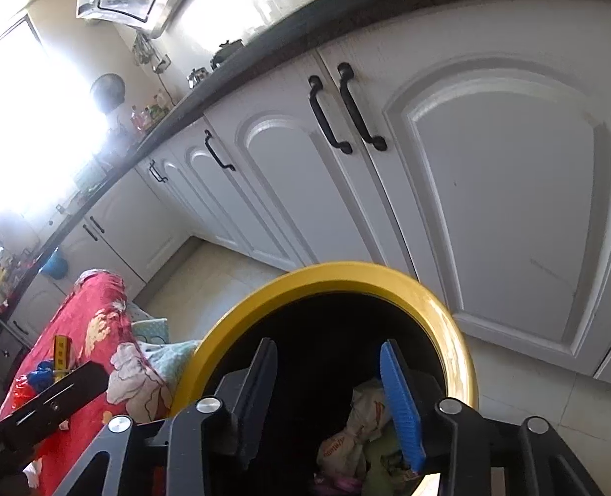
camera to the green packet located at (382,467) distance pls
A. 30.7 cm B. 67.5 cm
A
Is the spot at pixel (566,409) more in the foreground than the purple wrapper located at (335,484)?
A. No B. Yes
A
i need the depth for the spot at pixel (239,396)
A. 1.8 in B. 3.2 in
B
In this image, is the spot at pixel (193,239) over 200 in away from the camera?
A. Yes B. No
B
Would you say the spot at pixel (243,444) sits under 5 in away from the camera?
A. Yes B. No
A
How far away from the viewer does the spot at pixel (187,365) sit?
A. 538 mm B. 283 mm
B
